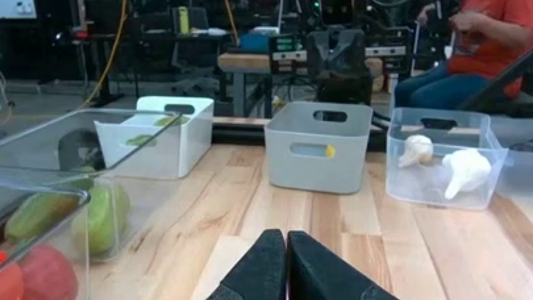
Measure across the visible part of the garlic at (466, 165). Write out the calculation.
Real size ≈ 5.0 cm
Edges: (465, 150), (468, 191)
Apparent size = √((468 - 465)² + (191 - 150)²) = 41 px
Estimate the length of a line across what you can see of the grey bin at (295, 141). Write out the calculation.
Real size ≈ 12.5 cm
Edges: (266, 143), (365, 150)
Apparent size = √((365 - 266)² + (150 - 143)²) = 99 px
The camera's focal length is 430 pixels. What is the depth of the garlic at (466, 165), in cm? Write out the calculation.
Distance = focal length × real size / apparent size = 430 × 5.0 / 41 = 52.4 cm
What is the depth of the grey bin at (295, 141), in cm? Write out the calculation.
Distance = focal length × real size / apparent size = 430 × 12.5 / 99 = 54.3 cm
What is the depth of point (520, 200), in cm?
55.0
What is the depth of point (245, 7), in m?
3.639
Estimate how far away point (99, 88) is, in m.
4.012
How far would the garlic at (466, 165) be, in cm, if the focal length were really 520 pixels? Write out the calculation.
Distance = focal length × real size / apparent size = 520 × 5.0 / 41 = 63.4 cm
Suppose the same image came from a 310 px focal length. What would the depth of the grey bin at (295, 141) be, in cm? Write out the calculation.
Distance = focal length × real size / apparent size = 310 × 12.5 / 99 = 39.1 cm
